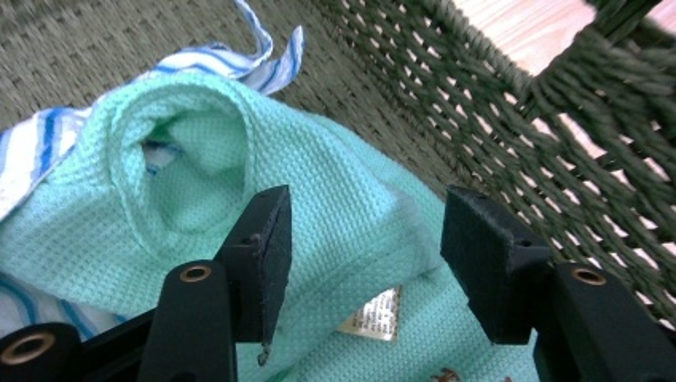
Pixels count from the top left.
Along the viewing direction, how far away is the green towel at (335,215), in mm? Number only. Answer: 109
Measure the straight-line distance from the point at (80,317) to the green towel at (335,215). In mm, please. Number only. Answer: 85
Please report the distance between the lens and the point at (660,190). In mm, please. Number only. Answer: 95
closer to camera: the point at (507,29) or the point at (394,301)? Answer: point at (394,301)
Of the point at (80,317) and the point at (246,42), which lies nearer to the camera? Answer: point at (80,317)
What's the distance to the point at (388,269) from the camera position, in mm? Number only. Answer: 126
